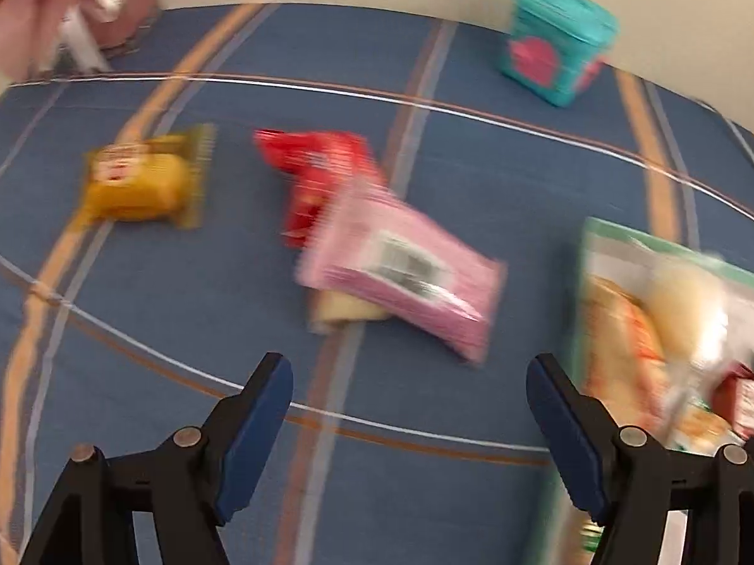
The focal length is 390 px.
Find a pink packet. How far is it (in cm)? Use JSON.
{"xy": [375, 249], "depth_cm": 15.5}
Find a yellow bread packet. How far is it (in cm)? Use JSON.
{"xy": [153, 178], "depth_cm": 19.3}
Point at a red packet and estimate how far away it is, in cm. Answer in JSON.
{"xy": [322, 161], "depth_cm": 19.7}
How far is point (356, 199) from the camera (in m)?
0.17
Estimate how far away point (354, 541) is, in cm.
15.3
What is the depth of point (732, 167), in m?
0.30
